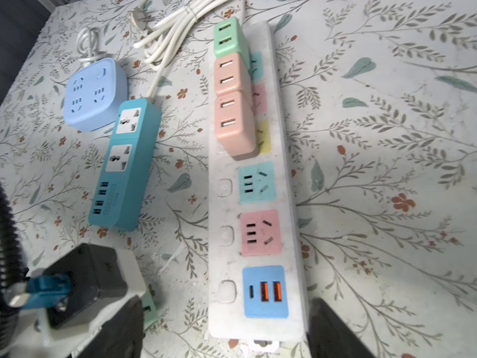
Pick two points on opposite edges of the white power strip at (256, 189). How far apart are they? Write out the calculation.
Physical size ≈ 29.6 cm
Edges: (255, 24), (258, 340)
Size in the image = √((258 - 255)² + (340 - 24)²) = 316 px
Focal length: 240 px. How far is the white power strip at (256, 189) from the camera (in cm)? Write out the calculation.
Depth = focal length · physical size / size in the image = 240 · 29.6 / 316 = 22.5 cm
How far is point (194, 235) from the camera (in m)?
0.261
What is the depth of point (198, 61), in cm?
34.9
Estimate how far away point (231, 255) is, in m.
0.208
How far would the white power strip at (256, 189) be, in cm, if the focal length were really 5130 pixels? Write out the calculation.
Depth = focal length · physical size / size in the image = 5130 · 29.6 / 316 = 480.5 cm
